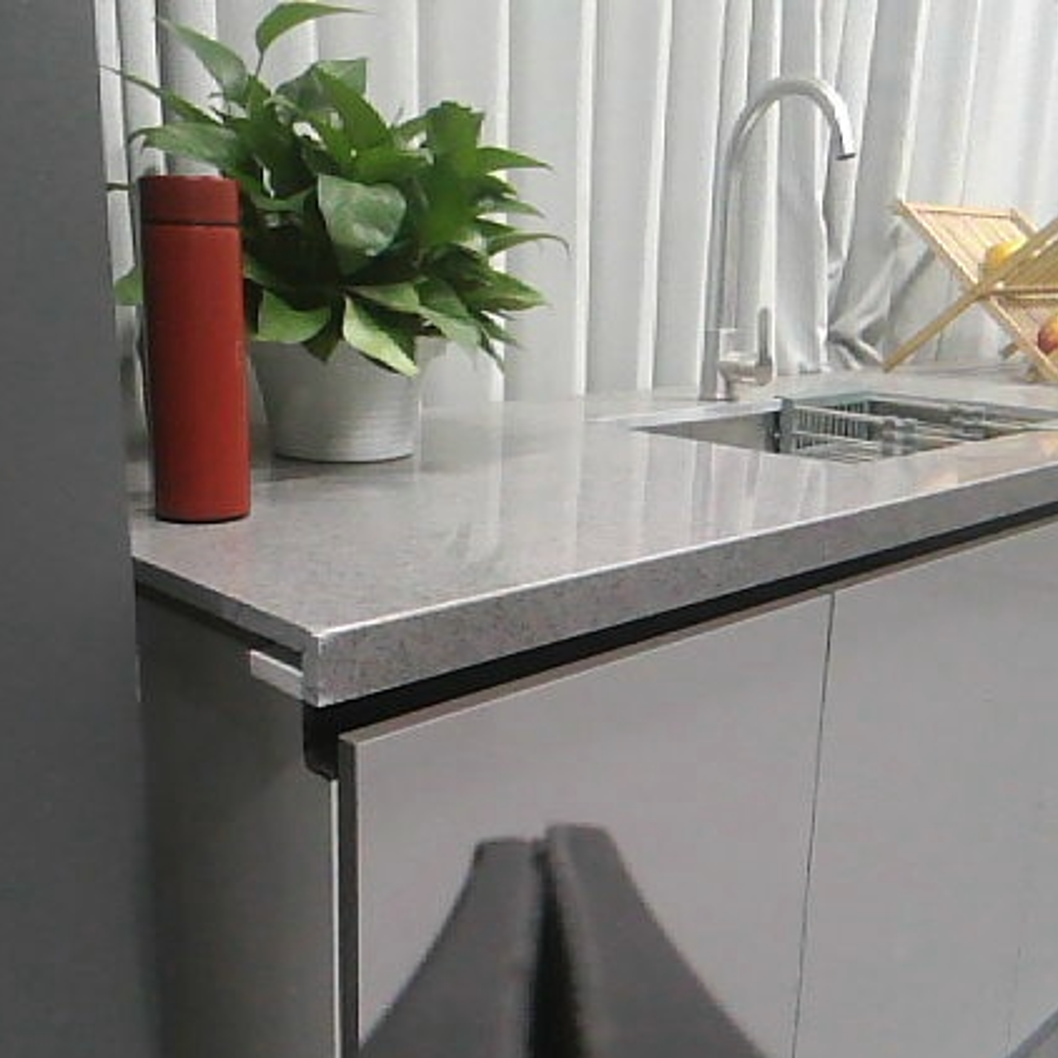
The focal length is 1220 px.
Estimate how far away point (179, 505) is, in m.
0.932
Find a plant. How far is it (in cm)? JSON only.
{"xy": [377, 226], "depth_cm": 105.6}
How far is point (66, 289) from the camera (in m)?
0.587
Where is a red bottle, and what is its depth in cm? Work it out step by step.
Pixel: (189, 211)
Opposite edges: (145, 350), (243, 346)
Apparent size = sqrt((243 - 145)**2 + (350 - 346)**2) = 98 px
True size ~ 6.9 cm
Depth = focal length * true size / apparent size = 1220 * 6.9 / 98 = 85.9 cm
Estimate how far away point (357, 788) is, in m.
0.716
